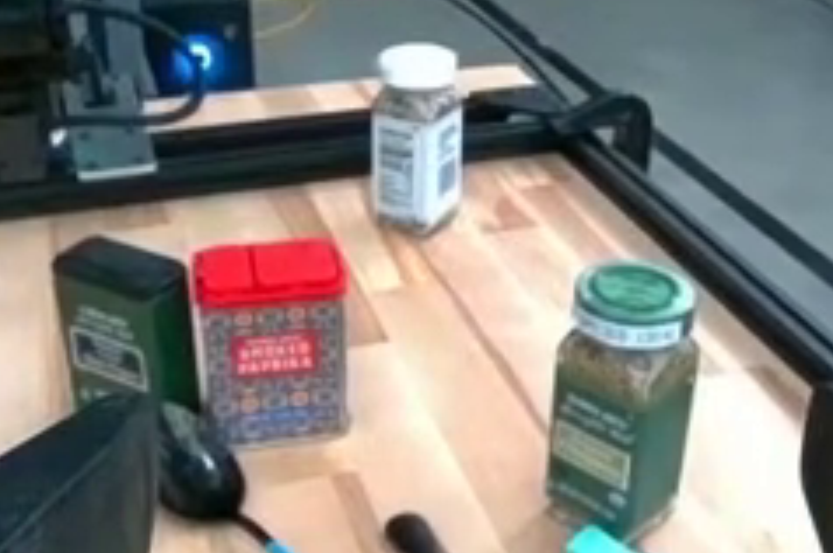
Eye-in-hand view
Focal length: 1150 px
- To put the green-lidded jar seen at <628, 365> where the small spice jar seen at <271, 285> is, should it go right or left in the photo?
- left
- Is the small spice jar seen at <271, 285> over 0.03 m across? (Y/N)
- Y
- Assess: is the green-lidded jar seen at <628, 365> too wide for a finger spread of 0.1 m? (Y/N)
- N
